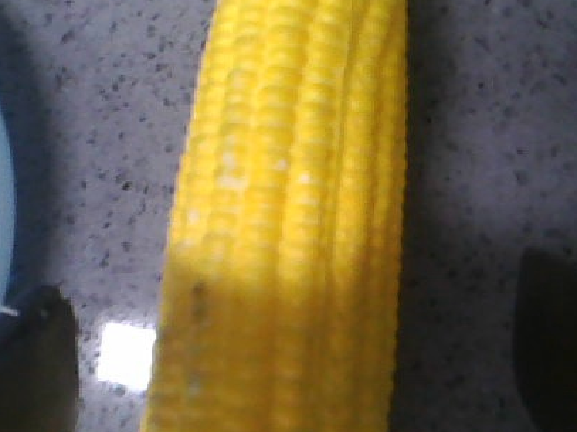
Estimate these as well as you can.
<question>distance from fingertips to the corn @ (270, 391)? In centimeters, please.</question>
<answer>About 1.6 centimeters.</answer>
